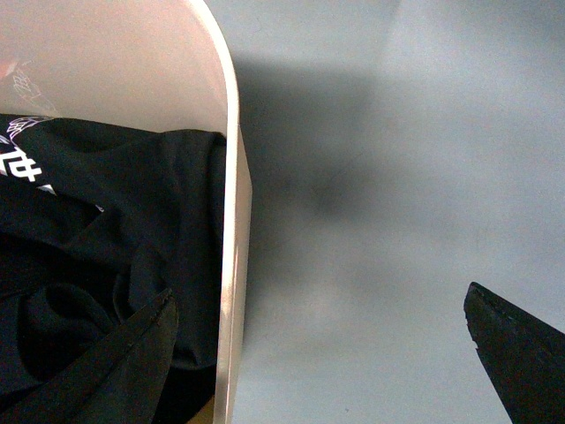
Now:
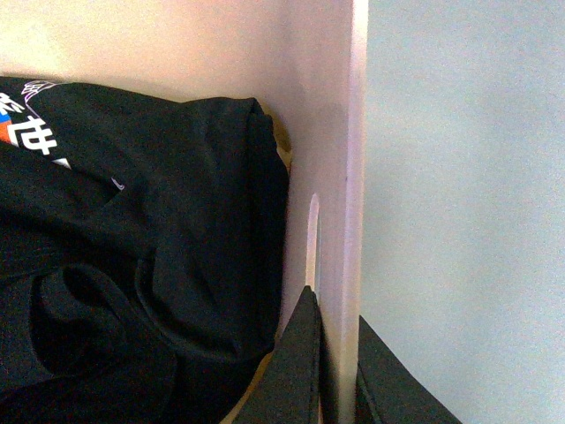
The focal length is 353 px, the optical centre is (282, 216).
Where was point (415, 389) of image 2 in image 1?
on the gripper
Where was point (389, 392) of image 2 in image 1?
on the gripper
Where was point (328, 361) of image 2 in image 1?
on the gripper
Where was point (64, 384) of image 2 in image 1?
out of view
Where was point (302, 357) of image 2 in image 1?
on the gripper
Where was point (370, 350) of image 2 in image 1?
on the gripper
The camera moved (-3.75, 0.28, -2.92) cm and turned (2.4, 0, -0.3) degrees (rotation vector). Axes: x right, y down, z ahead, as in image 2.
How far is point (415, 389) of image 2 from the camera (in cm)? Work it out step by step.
Same point in image 1: it moves with the camera, so can't triangulate
Estimated depth: about 6.4 cm
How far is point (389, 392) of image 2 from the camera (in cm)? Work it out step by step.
Same point in image 1: it moves with the camera, so can't triangulate
Estimated depth: about 6.3 cm
